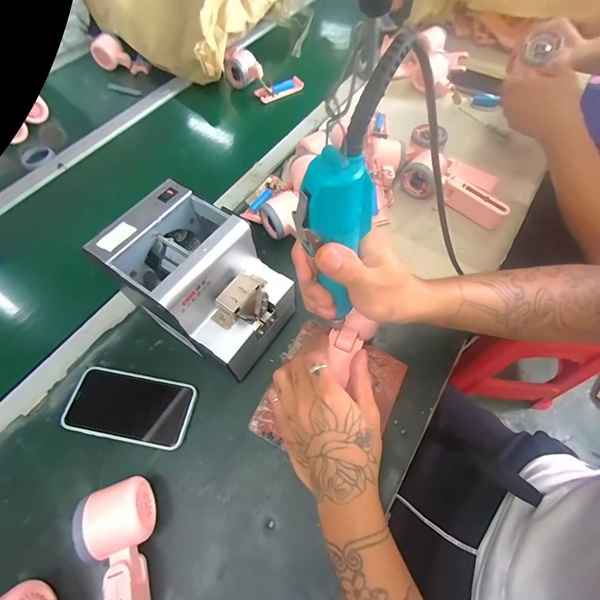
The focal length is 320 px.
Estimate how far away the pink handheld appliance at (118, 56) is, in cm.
76.0
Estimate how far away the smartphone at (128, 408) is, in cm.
38.3
